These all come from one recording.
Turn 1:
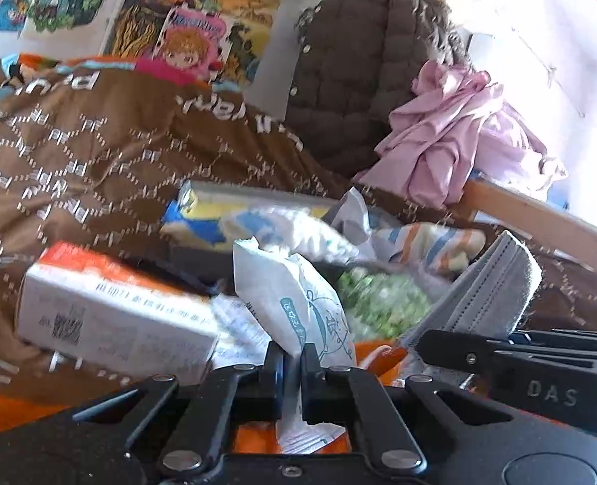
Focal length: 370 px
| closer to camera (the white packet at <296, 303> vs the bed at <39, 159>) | white packet |
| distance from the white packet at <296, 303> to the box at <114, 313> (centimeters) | 11.8 |
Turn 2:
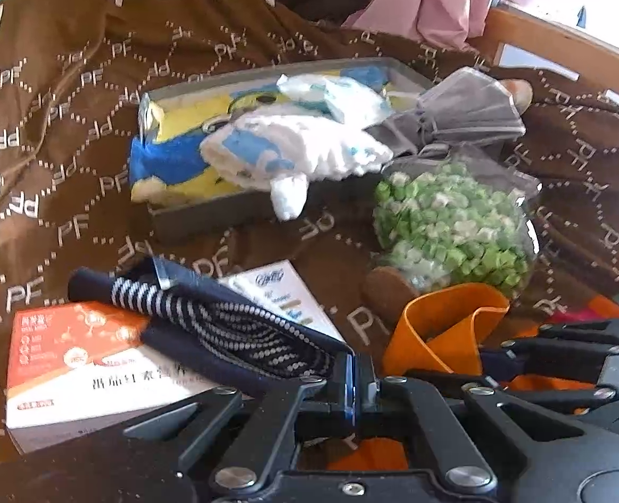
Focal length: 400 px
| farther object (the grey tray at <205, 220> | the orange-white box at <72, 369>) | grey tray |
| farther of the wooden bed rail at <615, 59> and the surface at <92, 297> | wooden bed rail at <615, 59> |
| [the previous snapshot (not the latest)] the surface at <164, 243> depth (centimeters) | 43.4 |
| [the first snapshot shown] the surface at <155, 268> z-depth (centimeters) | 26.9 |
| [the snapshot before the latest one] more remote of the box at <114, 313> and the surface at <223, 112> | surface at <223, 112> |
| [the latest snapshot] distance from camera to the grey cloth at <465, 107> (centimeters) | 35.1 |
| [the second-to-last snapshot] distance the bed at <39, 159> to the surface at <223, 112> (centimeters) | 42.9 |
